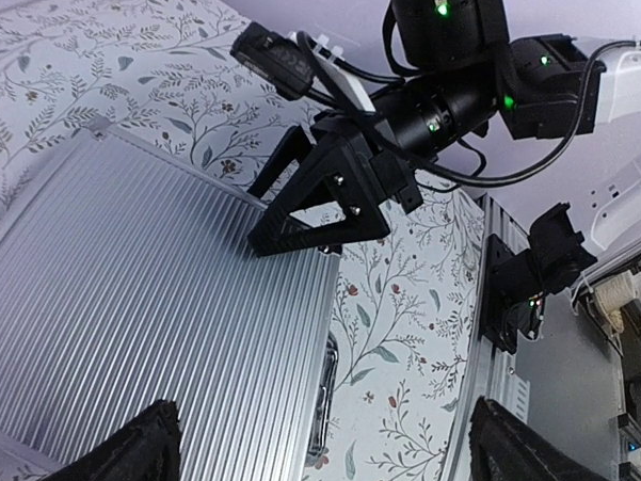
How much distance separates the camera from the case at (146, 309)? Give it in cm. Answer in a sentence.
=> From the viewpoint of this photo, the case at (146, 309) is 18.3 cm away.
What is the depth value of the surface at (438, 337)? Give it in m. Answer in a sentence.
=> From where the picture was taken, the surface at (438, 337) is about 0.359 m away.
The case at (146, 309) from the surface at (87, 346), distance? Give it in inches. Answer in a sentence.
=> In the real scene, the case at (146, 309) and the surface at (87, 346) are separated by 1.6 in, point to point.
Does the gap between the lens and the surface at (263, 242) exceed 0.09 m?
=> Yes.
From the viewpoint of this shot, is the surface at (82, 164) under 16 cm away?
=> No.
